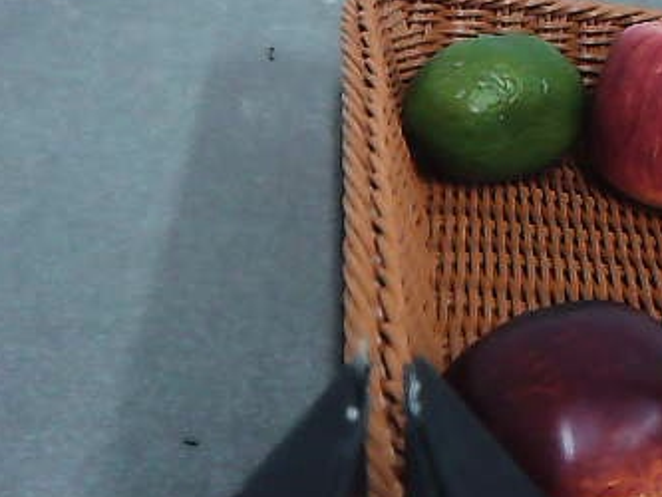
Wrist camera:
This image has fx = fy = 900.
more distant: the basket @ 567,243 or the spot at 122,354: The basket @ 567,243
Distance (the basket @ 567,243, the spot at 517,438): 15.6 cm
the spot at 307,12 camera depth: 51.2 cm
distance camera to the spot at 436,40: 39.2 cm
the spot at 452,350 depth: 28.7 cm
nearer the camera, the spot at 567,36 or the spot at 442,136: The spot at 442,136
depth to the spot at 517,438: 19.7 cm
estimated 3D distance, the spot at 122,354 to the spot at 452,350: 10.3 cm
